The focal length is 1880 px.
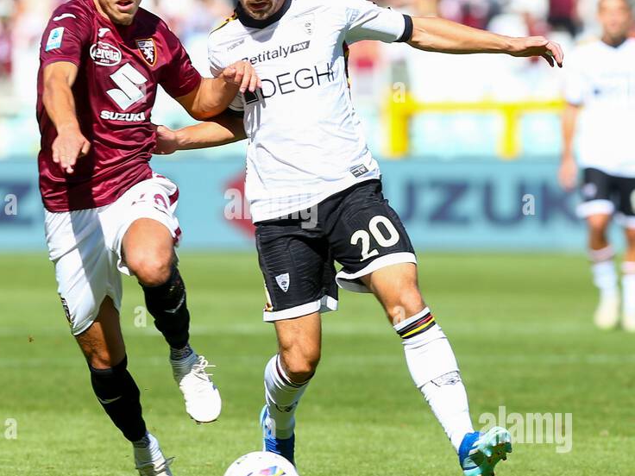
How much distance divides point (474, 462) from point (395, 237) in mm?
1077

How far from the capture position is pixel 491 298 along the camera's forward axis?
19094 millimetres

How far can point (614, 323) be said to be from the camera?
53.9 ft

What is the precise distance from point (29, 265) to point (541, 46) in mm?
16794

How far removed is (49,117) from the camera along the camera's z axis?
24.4 feet

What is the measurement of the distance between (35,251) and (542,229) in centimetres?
704

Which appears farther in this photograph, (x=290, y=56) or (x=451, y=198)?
(x=451, y=198)

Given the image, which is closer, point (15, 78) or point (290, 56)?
point (290, 56)

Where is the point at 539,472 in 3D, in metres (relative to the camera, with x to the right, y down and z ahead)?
(1.02, 1.08, 8.68)

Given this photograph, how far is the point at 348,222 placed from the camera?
7.78m

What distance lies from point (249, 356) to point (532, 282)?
778 cm

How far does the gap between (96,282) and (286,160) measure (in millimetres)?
942

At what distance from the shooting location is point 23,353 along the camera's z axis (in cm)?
1416

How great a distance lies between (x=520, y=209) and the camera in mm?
26095

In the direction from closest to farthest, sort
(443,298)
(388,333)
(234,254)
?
1. (388,333)
2. (443,298)
3. (234,254)

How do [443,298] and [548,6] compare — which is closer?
[443,298]

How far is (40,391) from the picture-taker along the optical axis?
12.0 meters

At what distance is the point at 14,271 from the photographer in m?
22.8

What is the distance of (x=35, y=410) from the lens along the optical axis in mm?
11060

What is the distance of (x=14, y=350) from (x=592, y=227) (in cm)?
517

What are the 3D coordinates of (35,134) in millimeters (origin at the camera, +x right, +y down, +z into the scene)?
(-3848, -1421, 25622)

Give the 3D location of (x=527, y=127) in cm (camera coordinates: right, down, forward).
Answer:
(289, -152, 2596)

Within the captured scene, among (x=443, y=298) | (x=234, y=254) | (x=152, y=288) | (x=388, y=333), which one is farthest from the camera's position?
(x=234, y=254)
